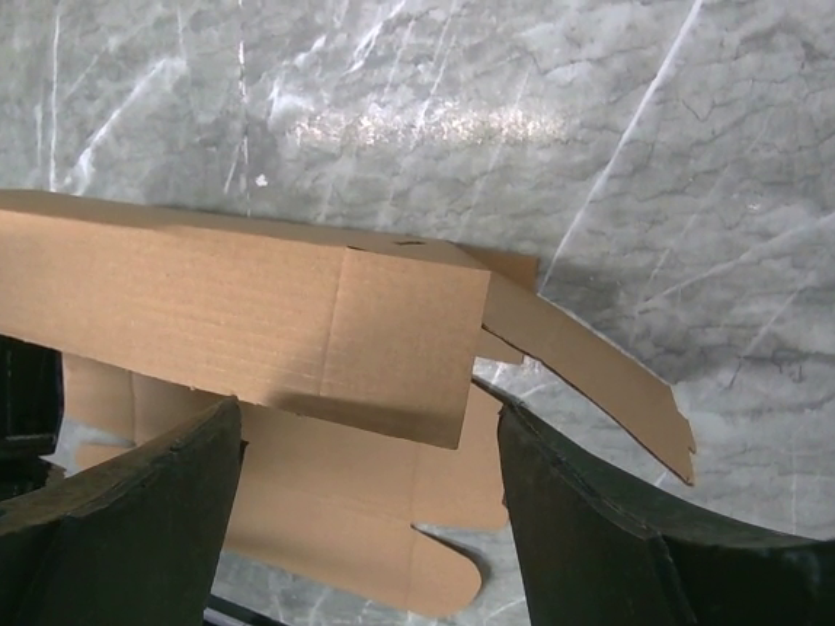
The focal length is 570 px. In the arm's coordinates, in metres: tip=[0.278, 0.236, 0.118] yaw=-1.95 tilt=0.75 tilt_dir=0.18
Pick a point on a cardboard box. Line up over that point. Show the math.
Cardboard box: at (357, 331)
Spot straight below the gripper: (368, 417)
Offset right in the picture ≈ -0.003 m
Offset up in the picture ≈ 0.022 m
Picture right, in the arm's axes = (cos(yaw), sin(yaw)) = (cos(-1.95), sin(-1.95)) = (-0.370, -0.929)
Picture up, in the arm's axes = (-sin(yaw), cos(yaw)) = (0.929, -0.370)
Move = offset right × picture right + offset up × picture up = -0.003 × (-0.370, -0.929) + 0.022 × (0.929, -0.370) = (0.022, -0.005) m
New position = tip + move = (0.278, 0.236) + (0.022, -0.005) = (0.300, 0.231) m
Length of the move = √(0.022² + (-0.005)²) = 0.023 m
Lined up already (within 0.02 m)? 0.023 ≥ 0.02, so no
